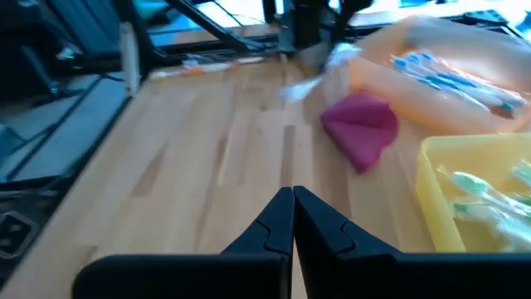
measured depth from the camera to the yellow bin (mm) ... 286
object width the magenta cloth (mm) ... 94
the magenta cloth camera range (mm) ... 392
